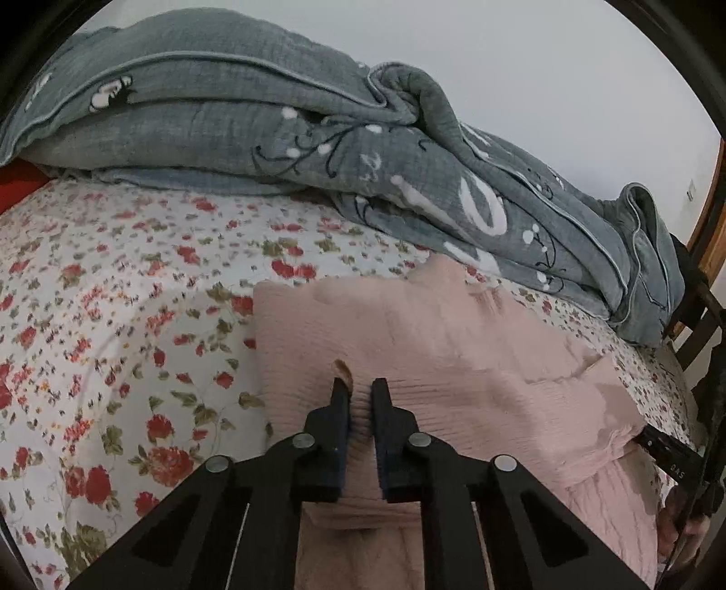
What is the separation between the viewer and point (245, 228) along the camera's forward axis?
0.264 m

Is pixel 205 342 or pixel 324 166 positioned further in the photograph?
pixel 324 166

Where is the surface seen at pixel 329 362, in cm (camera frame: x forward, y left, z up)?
(13.2, 1.4, -2.2)

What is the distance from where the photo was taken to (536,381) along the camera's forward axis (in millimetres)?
214

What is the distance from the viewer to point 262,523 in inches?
1.82

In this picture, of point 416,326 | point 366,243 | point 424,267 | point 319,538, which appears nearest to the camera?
point 319,538

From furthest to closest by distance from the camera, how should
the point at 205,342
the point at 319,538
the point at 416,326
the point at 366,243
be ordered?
the point at 366,243 > the point at 416,326 > the point at 205,342 > the point at 319,538

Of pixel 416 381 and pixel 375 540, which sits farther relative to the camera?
pixel 416 381

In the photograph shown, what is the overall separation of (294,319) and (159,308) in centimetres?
9.6

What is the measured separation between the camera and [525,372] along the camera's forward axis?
0.220 m

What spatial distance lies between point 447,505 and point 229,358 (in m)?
0.137

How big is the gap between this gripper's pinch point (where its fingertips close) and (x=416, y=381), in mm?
37

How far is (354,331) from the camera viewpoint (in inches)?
6.80

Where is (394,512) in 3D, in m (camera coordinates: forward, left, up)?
(0.095, -0.015, -0.082)

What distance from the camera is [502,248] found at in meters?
0.347

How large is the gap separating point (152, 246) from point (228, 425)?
18.0 cm

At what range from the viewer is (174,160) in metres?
0.252

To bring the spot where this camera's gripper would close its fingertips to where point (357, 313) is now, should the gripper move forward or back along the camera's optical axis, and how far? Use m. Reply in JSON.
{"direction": "forward", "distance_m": 0.069}

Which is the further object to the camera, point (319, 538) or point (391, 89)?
point (391, 89)

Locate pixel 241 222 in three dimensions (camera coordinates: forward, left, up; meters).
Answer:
(0.270, 0.125, 0.101)

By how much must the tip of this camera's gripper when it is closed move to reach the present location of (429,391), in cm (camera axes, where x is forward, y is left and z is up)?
(1.5, -3.9, -0.6)

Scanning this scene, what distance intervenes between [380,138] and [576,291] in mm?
428

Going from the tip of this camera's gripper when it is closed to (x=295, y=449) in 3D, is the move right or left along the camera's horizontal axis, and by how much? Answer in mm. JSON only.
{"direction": "left", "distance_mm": 18}

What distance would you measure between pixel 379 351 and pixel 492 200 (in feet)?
0.909

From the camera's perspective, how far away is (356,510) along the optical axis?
0.093 metres

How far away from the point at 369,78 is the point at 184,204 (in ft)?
0.976

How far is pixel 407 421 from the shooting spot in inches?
3.51
